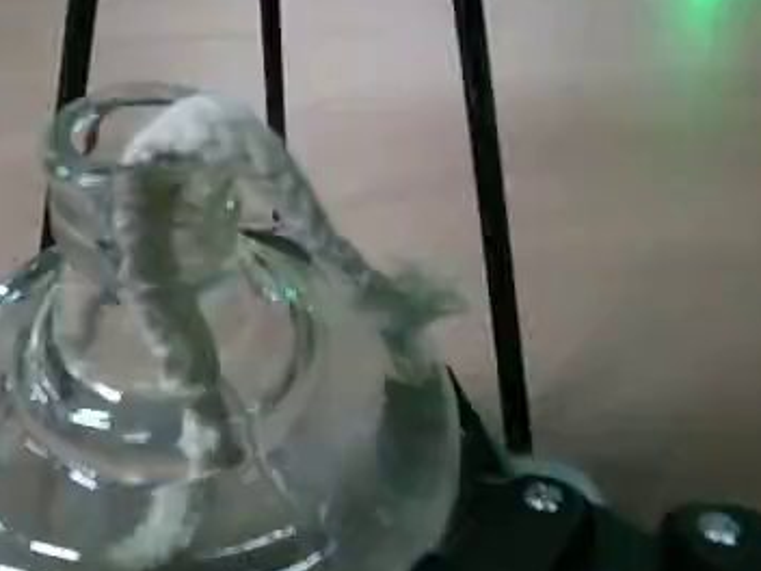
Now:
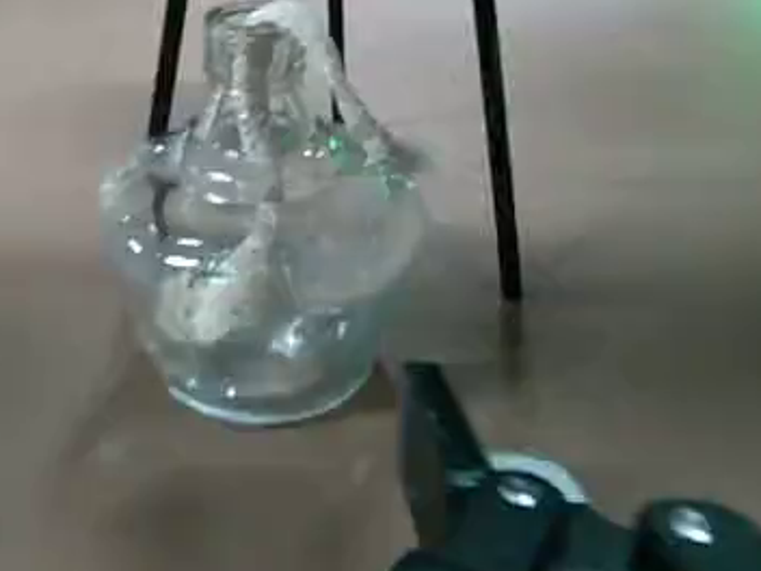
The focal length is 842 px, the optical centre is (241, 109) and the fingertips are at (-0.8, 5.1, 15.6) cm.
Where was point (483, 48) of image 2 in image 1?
[475, 136]
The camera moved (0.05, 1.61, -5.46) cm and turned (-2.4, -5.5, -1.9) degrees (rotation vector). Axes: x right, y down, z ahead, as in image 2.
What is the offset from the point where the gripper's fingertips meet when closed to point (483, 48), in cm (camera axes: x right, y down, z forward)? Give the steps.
In image 1: (475, 136)
Lens distortion: small
Without the rotation = (475, 136) rotated by (2.4, 5.5, 1.9) degrees = (564, 110)
Shift in x = 564 - 483 = 81 px
Pixels from centre = 564 - 241 = 323 px
Depth = (focal length · move right - pixels from centre · move ahead) / shift = (842 · 0.05 - 323 · (-5.46)) / 81 = (42.1 - (-1763.58)) / 81 = 1805.68 / 81 = 22.3 cm
Right of the camera = (x - centre x) · depth / focal length = (483 - 241) · 22.3 / 842 = 6.4 cm
Down from the camera = (y - centre y) · depth / focal length = (48 - 109) · 22.3 / 842 = -1.6 cm
Offset = (right, down, depth) - fingertips = (6.4, -1.6, 22.3) - (-0.8, 5.1, 15.6) = (7.2, -6.7, 6.7) cm
Between the fingers? no
